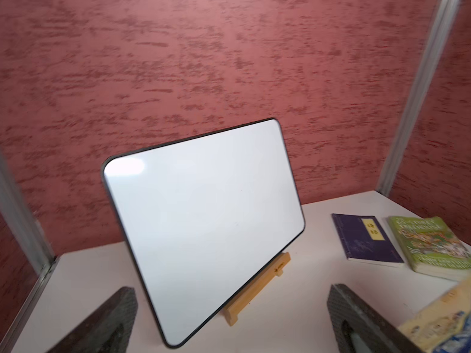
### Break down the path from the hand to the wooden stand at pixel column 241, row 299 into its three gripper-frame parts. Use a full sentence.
The gripper-frame move from the fingertips to the wooden stand is 1.7 cm right, 27.3 cm down and 18.2 cm forward.

